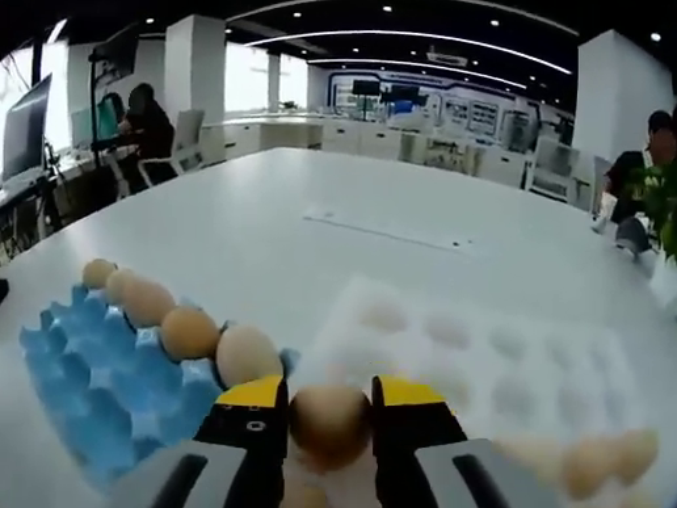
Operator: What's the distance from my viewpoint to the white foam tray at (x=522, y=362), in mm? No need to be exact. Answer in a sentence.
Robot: That's 162 mm.
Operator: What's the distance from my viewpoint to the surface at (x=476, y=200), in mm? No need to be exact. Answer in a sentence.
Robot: That's 605 mm.
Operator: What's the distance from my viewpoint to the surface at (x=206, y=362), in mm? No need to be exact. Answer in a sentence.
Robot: That's 147 mm.
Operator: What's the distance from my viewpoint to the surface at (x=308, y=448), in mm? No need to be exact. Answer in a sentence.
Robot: That's 88 mm.
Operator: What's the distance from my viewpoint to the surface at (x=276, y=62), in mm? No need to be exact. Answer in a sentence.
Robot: That's 5580 mm.
